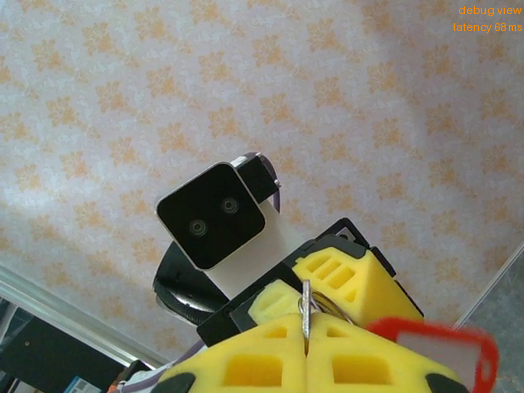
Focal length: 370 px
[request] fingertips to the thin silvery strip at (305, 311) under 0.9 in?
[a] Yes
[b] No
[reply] a
